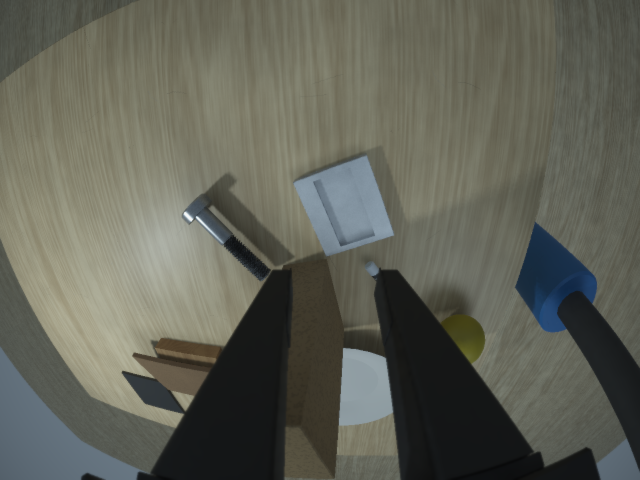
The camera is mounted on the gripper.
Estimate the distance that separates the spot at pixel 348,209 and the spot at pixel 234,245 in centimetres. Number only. 10
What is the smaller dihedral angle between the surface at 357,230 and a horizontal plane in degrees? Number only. 0
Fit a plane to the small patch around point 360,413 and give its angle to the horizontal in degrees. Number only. 31
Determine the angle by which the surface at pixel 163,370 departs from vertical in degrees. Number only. 76
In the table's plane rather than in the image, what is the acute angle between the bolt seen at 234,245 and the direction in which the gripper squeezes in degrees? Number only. 47
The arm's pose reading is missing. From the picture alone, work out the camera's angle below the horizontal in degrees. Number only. 63
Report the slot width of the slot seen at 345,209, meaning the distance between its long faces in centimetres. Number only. 3
